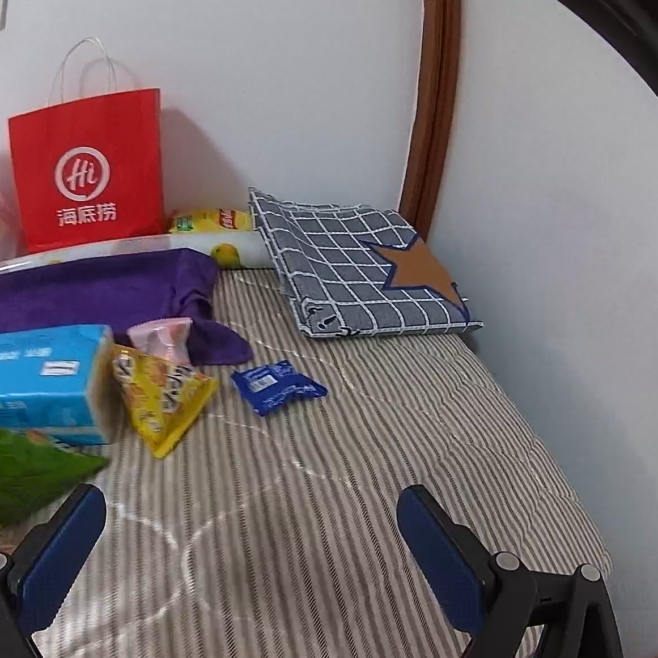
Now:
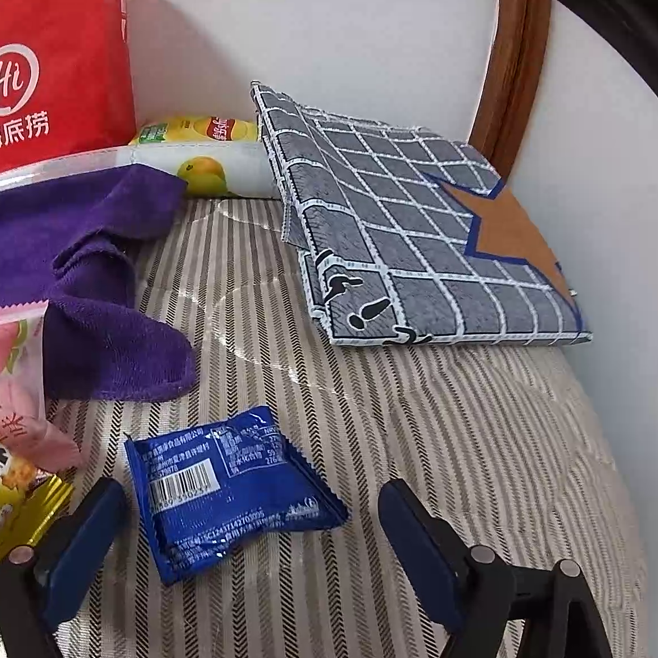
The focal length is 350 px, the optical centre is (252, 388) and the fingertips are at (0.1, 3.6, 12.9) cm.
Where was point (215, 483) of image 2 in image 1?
[274, 380]
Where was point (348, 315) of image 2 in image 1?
[317, 324]
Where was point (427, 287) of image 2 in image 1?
[356, 308]
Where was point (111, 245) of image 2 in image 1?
[202, 296]
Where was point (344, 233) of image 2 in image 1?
[313, 287]
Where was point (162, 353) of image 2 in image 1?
[238, 343]
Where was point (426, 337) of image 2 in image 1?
[356, 331]
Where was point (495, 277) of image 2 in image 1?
[400, 298]
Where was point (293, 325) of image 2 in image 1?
[291, 334]
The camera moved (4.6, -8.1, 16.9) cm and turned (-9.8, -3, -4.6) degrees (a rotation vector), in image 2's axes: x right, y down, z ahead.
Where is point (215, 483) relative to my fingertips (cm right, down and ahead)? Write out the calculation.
Same point in image 1: (274, 380)
Lens distortion: small
Without the rotation = (274, 380) rotated by (9.8, 3, 4.6) degrees = (296, 322)
Disparity in y = 322 - 483 = -161 px
Pixels from centre = 322 - 388 = -66 px
Depth = (focal length × move down - pixels from centre × move ahead) / disparity = (350 × (-8.1) - (-66) × 16.9) / (-161) = (-2835 - (-1115.4)) / (-161) = -1719.6 / (-161) = 10.7 cm
Right of the camera = (x - centre x) × depth / focal length = (215 - 252) × 10.7 / 350 = -1.1 cm
Down from the camera = (y - centre y) × depth / focal length = (483 - 388) × 10.7 / 350 = 2.9 cm
From the fingertips = (right, down, depth) - fingertips = (-1.1, 2.9, 10.7) - (0.1, 3.6, 12.9) = (-1.2, -0.7, -2.2) cm
Between the fingers? maybe
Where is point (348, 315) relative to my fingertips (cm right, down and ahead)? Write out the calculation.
Same point in image 1: (317, 324)
Lens distortion: small
Without the rotation = (317, 324) rotated by (9.8, 3, 4.6) degrees = (347, 265)
Disparity in y = 265 - 315 = -50 px
Pixels from centre = 265 - 388 = -123 px
Depth = (focal length × move down - pixels from centre × move ahead) / disparity = (350 × (-8.1) - (-123) × 16.9) / (-50) = (-2835 - (-2078.7)) / (-50) = -756.3 / (-50) = 15.1 cm
Right of the camera ≈ 4.3 cm
Down from the camera ≈ -3.3 cm
From the fingertips = (right, down, depth) - fingertips = (4.3, -3.3, 15.1) - (0.1, 3.6, 12.9) = (4.2, -6.9, 2.2) cm
Between the fingers? no
